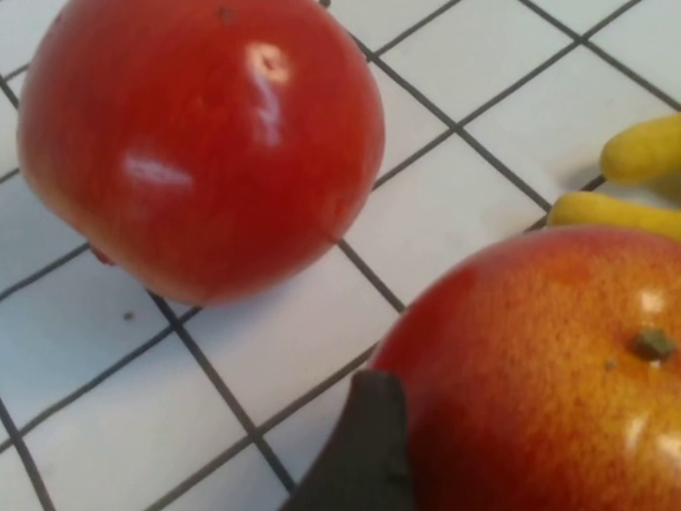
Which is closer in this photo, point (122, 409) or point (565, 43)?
point (122, 409)

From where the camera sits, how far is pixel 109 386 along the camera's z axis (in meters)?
0.21

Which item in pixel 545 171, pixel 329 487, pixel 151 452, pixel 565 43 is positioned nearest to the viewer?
pixel 329 487

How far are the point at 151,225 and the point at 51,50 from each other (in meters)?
0.04

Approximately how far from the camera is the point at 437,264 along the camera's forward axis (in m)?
0.22

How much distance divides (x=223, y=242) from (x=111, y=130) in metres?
0.03

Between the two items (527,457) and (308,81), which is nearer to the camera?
(527,457)

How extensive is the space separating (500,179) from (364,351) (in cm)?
6.3

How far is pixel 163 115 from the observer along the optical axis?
0.16 meters

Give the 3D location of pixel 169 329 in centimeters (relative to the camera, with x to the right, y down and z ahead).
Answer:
(-4.6, 2.0, 22.0)

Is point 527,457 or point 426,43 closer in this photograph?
point 527,457

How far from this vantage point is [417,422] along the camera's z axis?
0.353 ft

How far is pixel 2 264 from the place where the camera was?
0.24 metres

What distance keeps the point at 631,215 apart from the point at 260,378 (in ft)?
0.32

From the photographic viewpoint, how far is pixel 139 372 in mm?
215

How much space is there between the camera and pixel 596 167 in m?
0.22

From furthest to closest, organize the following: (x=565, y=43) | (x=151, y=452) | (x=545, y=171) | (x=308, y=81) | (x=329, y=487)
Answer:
(x=565, y=43) → (x=545, y=171) → (x=151, y=452) → (x=308, y=81) → (x=329, y=487)

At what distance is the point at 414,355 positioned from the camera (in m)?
0.11

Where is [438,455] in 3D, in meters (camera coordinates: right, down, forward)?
(0.012, 0.025, 0.103)

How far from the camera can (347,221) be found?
0.19m

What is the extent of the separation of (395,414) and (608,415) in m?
0.03

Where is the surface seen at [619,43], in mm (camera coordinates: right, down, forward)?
(82, -63, 243)

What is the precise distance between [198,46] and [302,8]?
27 mm
